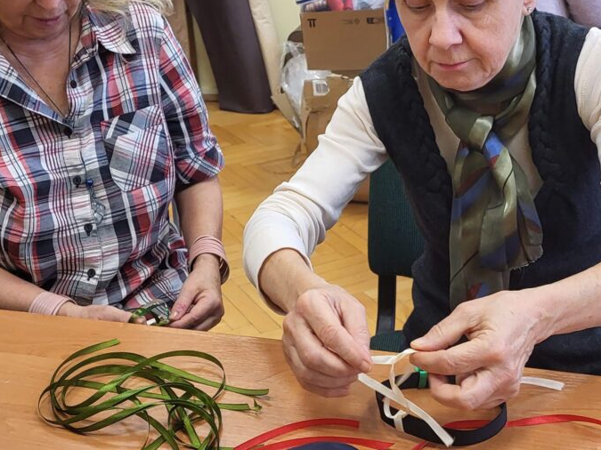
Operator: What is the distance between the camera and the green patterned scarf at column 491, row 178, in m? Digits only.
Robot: 1.42
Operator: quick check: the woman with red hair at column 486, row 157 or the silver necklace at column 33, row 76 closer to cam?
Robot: woman with red hair
